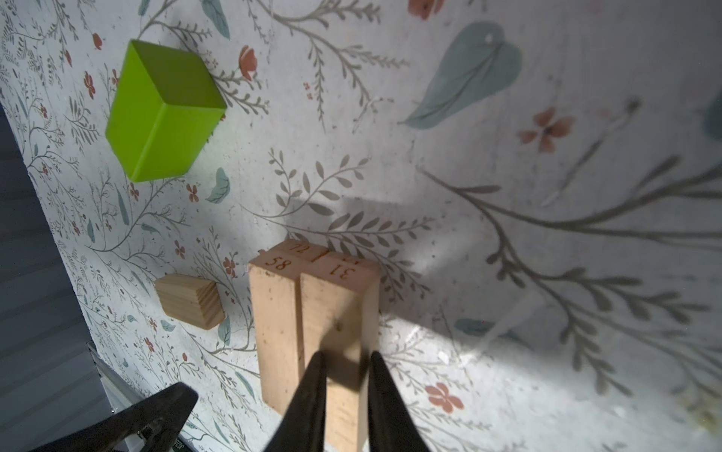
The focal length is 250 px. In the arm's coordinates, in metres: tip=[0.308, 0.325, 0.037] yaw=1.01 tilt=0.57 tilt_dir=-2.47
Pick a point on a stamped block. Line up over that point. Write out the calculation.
Stamped block: at (276, 267)
Going straight down, the gripper lands at: (345, 365)
Offset right in the picture ≈ -0.031 m
Offset up in the picture ≈ 0.030 m
Picture right, in the arm's axes = (cos(yaw), sin(yaw)) = (cos(1.01), sin(1.01)) = (0.532, 0.847)
Picture up, in the arm's axes = (-sin(yaw), cos(yaw)) = (-0.847, 0.532)
Move = offset right × picture right + offset up × picture up = -0.031 × (0.532, 0.847) + 0.030 × (-0.847, 0.532) = (-0.042, -0.010) m
Goal = tip + move = (0.308, 0.325) + (-0.042, -0.010) = (0.266, 0.315) m
Distance to move = √((-0.042)² + (-0.010)²) = 0.043 m
Lined up before moving (within 0.02 m)? 0.043 ≥ 0.02, so no
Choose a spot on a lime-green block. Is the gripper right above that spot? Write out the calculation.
Lime-green block: at (169, 106)
Going straight down, the gripper lands at: (345, 365)
Offset right in the picture ≈ -0.079 m
Offset up in the picture ≈ 0.088 m
Picture right, in the arm's axes = (cos(yaw), sin(yaw)) = (cos(1.01), sin(1.01)) = (0.532, 0.847)
Picture up, in the arm's axes = (-sin(yaw), cos(yaw)) = (-0.847, 0.532)
Move = offset right × picture right + offset up × picture up = -0.079 × (0.532, 0.847) + 0.088 × (-0.847, 0.532) = (-0.117, -0.020) m
Goal = tip + move = (0.308, 0.325) + (-0.117, -0.020) = (0.191, 0.305) m
Distance to move = √((-0.117)² + (-0.020)²) = 0.119 m
Lined up (within 0.02 m)? 0.119 ≥ 0.02, so no
